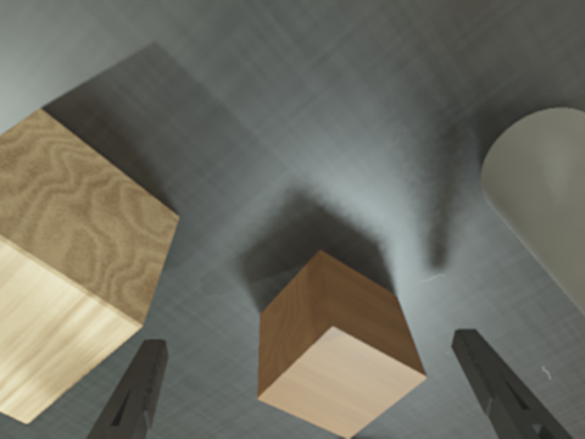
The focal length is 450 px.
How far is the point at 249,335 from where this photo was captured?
5.49 inches

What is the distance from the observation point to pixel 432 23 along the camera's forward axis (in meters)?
0.10

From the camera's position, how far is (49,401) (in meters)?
0.09

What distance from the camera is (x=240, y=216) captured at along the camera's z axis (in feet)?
0.38

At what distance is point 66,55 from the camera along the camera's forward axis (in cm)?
9.5

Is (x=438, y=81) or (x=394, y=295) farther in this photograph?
(x=394, y=295)

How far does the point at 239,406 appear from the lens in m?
0.16

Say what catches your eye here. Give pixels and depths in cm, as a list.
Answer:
- block (24,267): 7.4 cm
- cube (335,348): 10.2 cm

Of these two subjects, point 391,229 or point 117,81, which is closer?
point 117,81

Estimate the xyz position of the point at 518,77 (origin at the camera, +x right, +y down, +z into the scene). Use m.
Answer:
(0.051, -0.032, 0.102)

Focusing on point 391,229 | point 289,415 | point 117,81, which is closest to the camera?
point 117,81

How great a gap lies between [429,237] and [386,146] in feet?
0.10

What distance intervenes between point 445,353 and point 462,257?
3.8 cm

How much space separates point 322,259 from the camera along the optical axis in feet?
0.39

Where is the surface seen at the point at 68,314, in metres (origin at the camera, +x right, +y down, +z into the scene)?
(-0.040, 0.017, 0.079)

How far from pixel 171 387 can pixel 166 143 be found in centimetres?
8.7

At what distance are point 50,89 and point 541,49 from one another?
0.11 meters

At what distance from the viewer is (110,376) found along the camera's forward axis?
146mm
